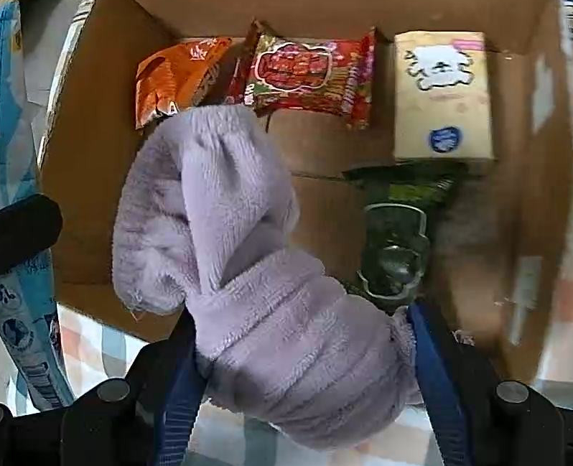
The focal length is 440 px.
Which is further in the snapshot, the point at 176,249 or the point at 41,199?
the point at 41,199

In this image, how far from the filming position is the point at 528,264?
235mm

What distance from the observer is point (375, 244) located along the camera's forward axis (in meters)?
0.271

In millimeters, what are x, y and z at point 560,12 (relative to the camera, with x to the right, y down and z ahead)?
(156, -123, 193)

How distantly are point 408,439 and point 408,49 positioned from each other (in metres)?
0.282

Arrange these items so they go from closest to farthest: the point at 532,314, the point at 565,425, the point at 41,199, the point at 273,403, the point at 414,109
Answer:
the point at 565,425
the point at 273,403
the point at 41,199
the point at 532,314
the point at 414,109

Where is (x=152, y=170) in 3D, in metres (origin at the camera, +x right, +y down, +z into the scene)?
(-0.035, -0.016, 0.110)

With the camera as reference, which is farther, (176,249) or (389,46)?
(389,46)

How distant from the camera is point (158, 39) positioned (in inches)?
14.76

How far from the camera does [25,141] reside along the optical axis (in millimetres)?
134

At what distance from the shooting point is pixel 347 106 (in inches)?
12.19

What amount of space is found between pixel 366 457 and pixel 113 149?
32.5cm

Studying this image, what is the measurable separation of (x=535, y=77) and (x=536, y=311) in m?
0.160

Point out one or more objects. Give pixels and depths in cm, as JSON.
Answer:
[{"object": "red snack bag", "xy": [308, 74], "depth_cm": 32.1}, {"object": "dark green packet", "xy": [398, 228], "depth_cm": 26.5}, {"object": "orange snack bag", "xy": [171, 81], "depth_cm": 32.8}, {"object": "cream tissue pack", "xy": [444, 95], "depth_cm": 26.2}, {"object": "open cardboard box", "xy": [552, 106], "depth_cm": 21.6}]

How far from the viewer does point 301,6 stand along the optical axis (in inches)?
11.94

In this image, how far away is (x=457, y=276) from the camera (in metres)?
0.296

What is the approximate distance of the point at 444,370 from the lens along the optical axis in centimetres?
8.4
